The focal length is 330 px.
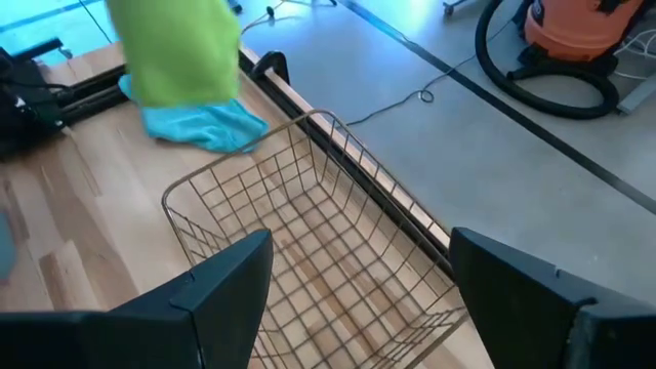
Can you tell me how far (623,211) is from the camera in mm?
1460

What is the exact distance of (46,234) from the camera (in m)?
0.462

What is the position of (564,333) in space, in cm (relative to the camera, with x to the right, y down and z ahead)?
(4.2, 2.7, 6.1)

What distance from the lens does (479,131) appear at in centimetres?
171.6

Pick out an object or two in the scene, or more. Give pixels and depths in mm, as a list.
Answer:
- vacuum hose (559, 71): 1932 mm

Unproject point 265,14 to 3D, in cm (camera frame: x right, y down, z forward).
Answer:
(-47.8, -118.3, 230.3)

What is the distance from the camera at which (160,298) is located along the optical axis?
6.2 centimetres

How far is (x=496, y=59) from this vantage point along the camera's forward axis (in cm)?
200.9

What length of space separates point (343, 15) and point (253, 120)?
203.7cm

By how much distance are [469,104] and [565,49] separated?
25.83 inches

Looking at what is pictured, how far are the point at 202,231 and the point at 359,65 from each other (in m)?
1.765

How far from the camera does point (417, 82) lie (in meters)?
1.918

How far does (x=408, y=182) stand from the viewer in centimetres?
154.1

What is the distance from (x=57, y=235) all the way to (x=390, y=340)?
1.548 ft

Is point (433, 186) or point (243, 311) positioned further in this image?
point (433, 186)

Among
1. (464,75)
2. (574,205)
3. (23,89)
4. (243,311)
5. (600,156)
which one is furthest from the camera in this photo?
(464,75)

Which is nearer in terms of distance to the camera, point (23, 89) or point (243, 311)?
point (243, 311)

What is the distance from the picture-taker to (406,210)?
462 millimetres
